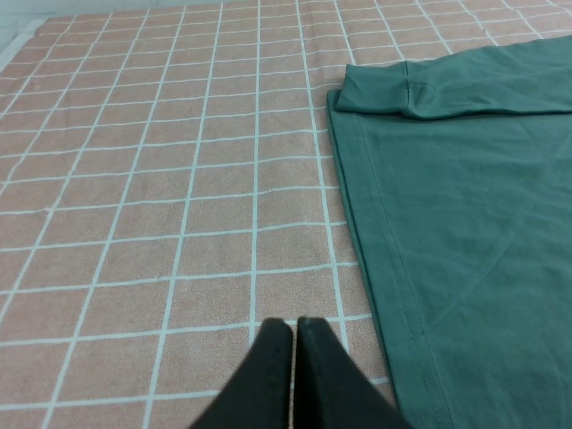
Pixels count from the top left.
which farther the tabletop located at [137, 179] or the surface at [124, 325]	the tabletop located at [137, 179]
depth reading for the surface at [560, 370]	248 mm
distance between the surface at [68, 309] and the tabletop located at [137, 179]	126 mm
depth to the surface at [487, 19]	582 mm
depth gap the surface at [346, 130] vs the surface at [68, 309]	121 mm
the surface at [39, 319] distance from lens	299 mm
depth to the surface at [16, 58]	606 mm
range the surface at [560, 370] to the surface at [346, 130]	237 mm
